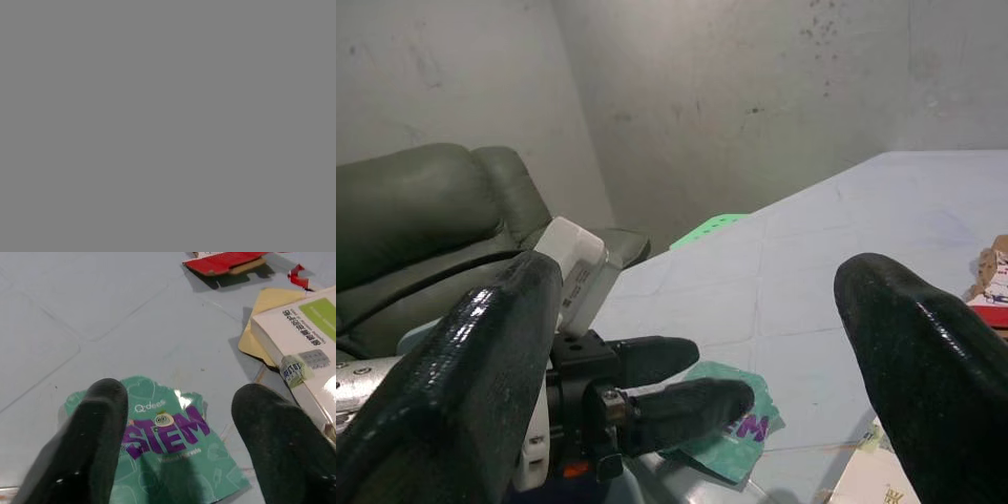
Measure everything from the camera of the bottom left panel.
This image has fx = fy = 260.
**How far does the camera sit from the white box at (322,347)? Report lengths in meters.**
0.168 m.

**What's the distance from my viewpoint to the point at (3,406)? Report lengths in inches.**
6.3 in.

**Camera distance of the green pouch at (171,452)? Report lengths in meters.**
0.141 m.

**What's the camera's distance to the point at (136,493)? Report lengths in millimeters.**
128 mm.

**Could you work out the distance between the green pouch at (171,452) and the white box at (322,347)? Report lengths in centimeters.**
11.7 cm.

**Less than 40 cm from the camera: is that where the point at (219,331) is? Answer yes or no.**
Yes.

